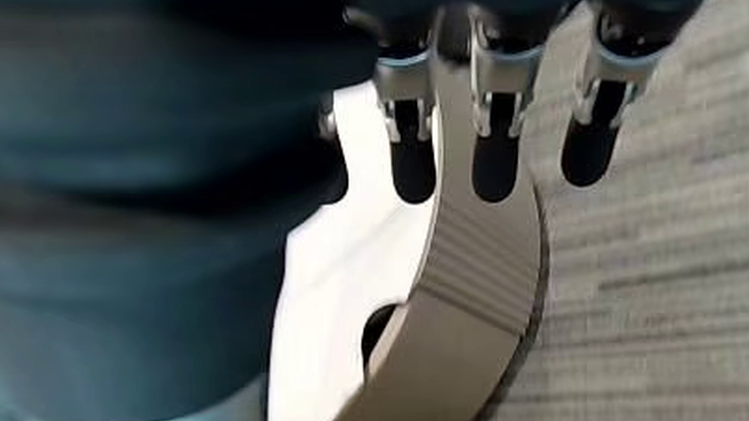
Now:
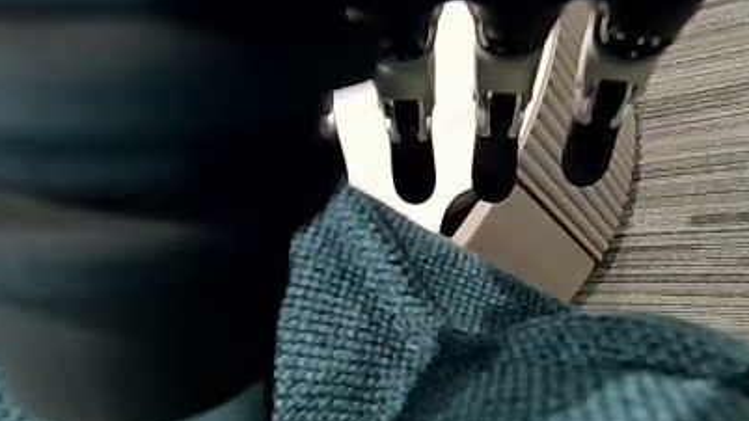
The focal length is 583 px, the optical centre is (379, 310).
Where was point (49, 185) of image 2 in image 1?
on the gripper
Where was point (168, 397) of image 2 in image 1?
on the gripper
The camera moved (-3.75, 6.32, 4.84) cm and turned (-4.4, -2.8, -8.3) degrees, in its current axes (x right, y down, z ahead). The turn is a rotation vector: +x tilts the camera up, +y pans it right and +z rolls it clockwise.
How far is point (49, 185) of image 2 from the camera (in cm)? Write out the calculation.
Same point in image 1: it moves with the camera, so can't triangulate
Estimated depth ≈ 5.2 cm
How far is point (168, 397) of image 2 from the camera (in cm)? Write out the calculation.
Same point in image 1: it moves with the camera, so can't triangulate
Estimated depth ≈ 6.4 cm
